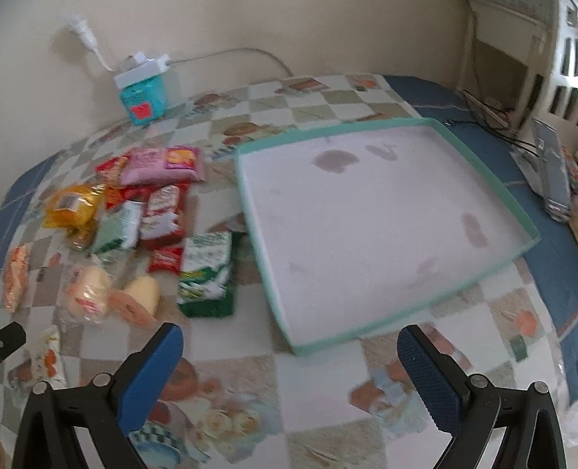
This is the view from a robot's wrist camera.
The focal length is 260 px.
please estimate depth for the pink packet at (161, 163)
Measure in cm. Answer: 27.0 cm
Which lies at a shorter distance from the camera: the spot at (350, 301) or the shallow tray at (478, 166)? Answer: the spot at (350, 301)
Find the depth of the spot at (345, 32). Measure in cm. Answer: 41.4 cm
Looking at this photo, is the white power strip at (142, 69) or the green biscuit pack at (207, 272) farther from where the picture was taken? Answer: the white power strip
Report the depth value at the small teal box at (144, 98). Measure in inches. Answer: 15.2 in
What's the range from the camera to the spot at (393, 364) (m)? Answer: 0.161 m
